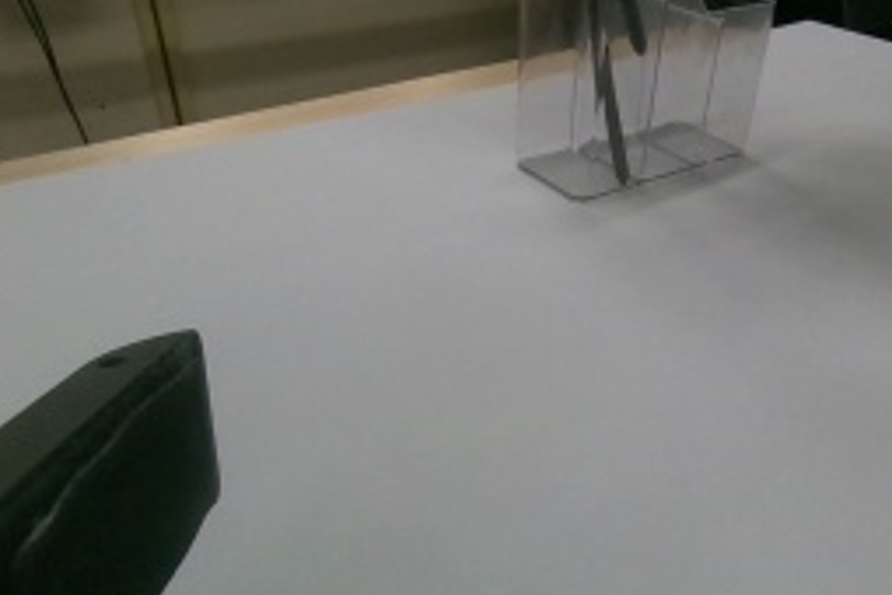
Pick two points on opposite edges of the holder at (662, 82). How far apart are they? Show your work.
True size: about 13.1 cm
Opposite edges: (519, 75), (760, 75)
Apparent size = 760 - 519 = 241 px
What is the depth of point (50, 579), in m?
0.061
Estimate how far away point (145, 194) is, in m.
0.385
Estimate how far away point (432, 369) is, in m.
0.274
